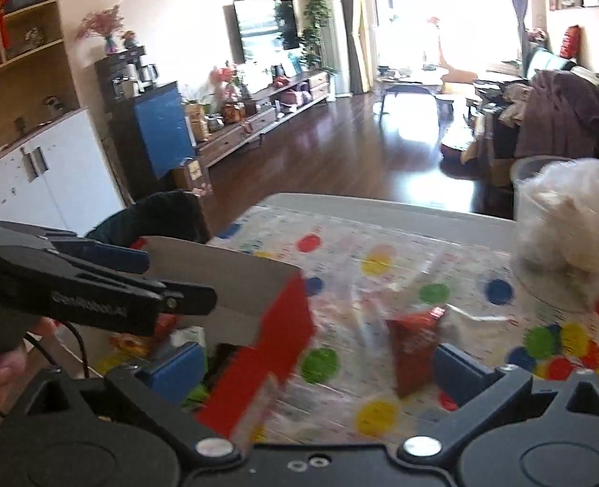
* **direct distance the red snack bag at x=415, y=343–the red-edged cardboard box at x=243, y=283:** 0.23 m.
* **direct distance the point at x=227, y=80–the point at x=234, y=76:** 0.09 m.
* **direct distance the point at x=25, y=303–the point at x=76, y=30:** 2.52 m.
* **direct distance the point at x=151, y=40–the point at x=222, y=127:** 0.99 m.
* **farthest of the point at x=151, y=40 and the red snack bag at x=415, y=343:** The point at x=151, y=40.
